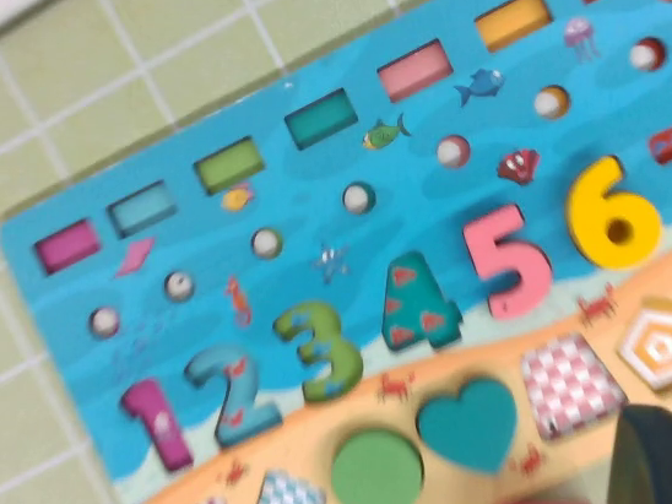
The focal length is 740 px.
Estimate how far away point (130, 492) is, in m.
0.288
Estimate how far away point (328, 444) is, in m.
0.280
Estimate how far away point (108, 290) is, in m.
0.287
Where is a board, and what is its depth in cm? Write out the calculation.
Position in the image: (356, 313)
Edge pixels: (346, 44), (571, 475)
Apparent size = sqrt((571 - 346)^2 + (475 - 44)^2) = 486 px
Real size ≈ 17.8 cm
Distance = focal length * real size / apparent size = 740 * 17.8 / 486 = 27.1 cm
